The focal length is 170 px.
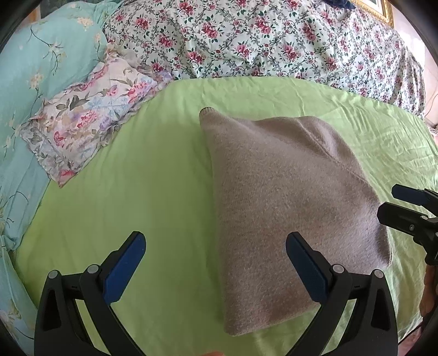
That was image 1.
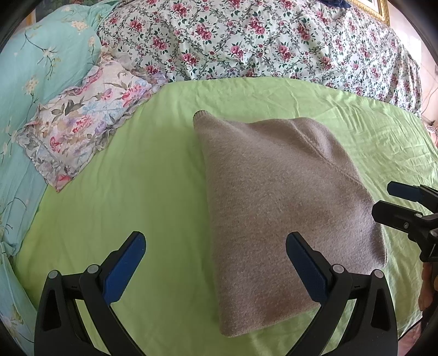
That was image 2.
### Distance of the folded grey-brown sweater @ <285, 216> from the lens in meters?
0.16

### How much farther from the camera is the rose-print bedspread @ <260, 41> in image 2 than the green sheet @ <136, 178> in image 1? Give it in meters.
0.07

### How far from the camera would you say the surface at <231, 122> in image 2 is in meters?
0.30

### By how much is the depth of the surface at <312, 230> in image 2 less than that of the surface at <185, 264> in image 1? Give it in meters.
0.04

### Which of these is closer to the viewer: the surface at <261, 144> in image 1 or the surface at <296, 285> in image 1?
surface at <296, 285> in image 1

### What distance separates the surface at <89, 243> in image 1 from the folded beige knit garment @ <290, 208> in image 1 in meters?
0.30

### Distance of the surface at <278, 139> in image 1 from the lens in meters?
0.24

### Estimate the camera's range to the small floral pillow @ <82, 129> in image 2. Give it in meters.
0.31

